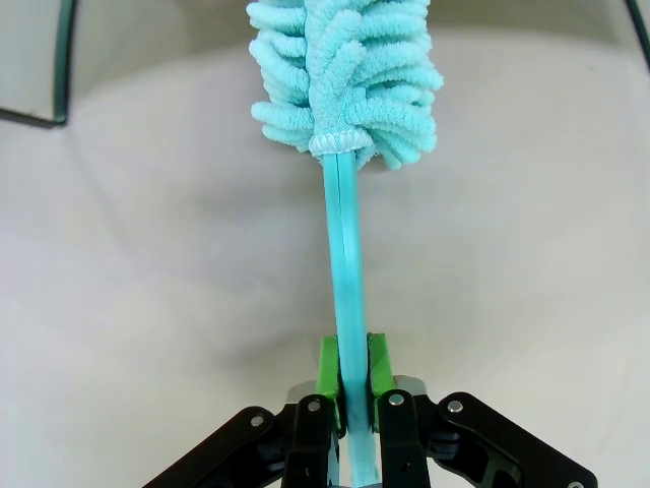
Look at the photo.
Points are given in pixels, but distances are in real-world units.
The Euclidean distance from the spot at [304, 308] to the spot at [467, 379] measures 10.0 cm.
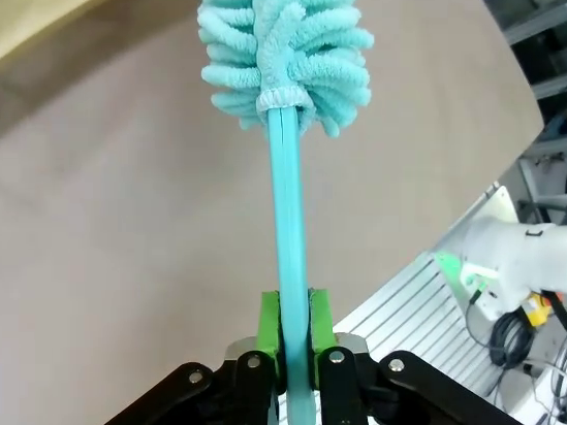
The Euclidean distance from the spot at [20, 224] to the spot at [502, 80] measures 73.7 cm.
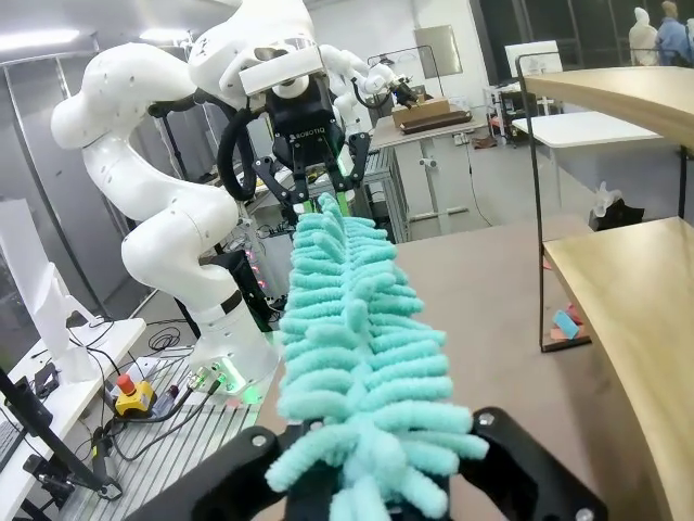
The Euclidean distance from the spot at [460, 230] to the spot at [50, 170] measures 337.1 cm.
